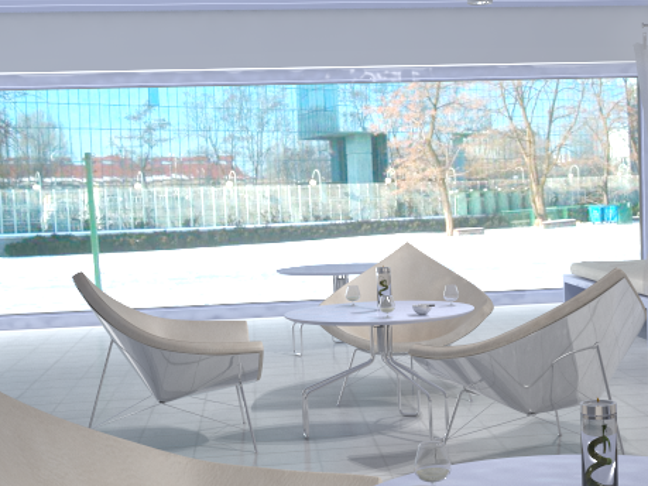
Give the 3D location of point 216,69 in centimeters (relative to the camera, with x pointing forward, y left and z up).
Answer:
(1019, 84, 137)

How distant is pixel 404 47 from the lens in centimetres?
1018

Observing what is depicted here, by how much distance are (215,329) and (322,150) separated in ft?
20.6

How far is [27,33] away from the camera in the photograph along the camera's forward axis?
10.0 meters

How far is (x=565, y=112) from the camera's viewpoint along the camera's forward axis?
475 inches

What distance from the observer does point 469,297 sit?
21.1ft

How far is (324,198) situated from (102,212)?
6.70 feet

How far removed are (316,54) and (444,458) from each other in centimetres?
813

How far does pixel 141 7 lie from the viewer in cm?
1002

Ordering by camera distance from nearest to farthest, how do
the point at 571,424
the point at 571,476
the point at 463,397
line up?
the point at 571,476 < the point at 571,424 < the point at 463,397

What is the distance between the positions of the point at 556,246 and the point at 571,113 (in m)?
1.30

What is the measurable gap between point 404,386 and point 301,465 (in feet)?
5.92

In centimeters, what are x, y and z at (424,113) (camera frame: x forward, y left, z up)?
(1199, -96, 123)

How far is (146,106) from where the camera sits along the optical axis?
11.8 metres

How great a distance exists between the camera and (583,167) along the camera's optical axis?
12106mm

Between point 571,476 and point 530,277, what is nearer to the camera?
point 571,476

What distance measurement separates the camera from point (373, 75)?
10.3m

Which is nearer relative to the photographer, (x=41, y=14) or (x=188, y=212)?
(x=41, y=14)

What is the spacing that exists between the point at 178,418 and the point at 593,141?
716 cm

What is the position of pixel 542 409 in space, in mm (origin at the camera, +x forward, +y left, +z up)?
(4599, -815, -619)

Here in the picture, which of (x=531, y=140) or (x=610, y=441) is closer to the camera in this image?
(x=610, y=441)

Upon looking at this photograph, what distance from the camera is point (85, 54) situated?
33.0ft

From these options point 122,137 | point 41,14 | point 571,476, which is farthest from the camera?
point 122,137
